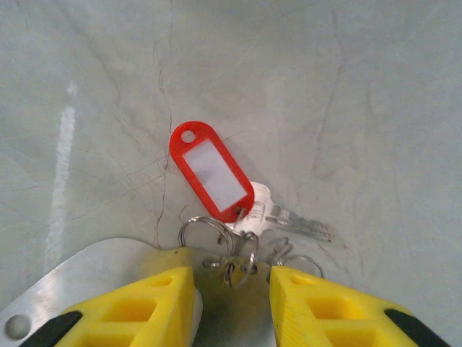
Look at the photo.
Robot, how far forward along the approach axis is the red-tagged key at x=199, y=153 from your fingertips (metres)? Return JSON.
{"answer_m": 0.049}
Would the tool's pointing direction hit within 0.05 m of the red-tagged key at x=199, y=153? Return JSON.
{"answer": true}
